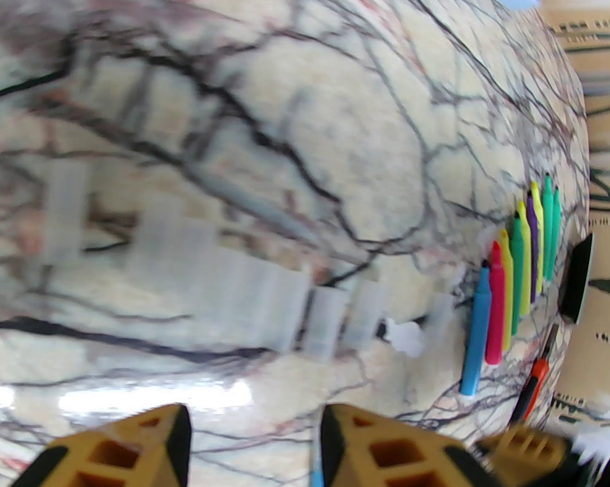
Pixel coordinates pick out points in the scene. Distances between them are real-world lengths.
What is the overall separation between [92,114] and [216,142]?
5.1 cm

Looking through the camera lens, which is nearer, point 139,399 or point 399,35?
point 139,399

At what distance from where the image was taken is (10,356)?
0.103 meters

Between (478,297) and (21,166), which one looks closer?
(21,166)

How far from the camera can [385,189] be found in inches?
7.87

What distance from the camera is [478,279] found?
0.275 meters

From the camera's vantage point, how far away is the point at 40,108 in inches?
4.00

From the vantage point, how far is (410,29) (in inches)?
8.09

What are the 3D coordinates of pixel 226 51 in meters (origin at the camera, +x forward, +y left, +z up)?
(0.140, 0.031, 0.081)

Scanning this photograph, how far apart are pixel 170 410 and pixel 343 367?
0.435 feet

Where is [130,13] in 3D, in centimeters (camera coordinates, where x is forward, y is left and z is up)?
(11.4, 6.6, 9.2)

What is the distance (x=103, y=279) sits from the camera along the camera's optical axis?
12.4cm

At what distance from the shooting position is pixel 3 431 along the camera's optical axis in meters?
0.100

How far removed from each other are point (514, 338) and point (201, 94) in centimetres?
38.4

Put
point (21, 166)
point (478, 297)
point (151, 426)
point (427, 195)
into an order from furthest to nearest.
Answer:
point (478, 297)
point (427, 195)
point (21, 166)
point (151, 426)

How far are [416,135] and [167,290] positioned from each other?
164mm

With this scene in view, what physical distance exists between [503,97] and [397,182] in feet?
0.606

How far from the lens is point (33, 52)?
0.095 m

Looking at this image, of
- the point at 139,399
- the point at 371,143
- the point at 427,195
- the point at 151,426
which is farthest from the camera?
the point at 427,195

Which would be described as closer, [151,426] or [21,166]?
[151,426]

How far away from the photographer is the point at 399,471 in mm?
59

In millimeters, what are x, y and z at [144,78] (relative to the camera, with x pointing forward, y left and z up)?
(123, 60, 63)

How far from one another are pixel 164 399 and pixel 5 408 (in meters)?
0.072
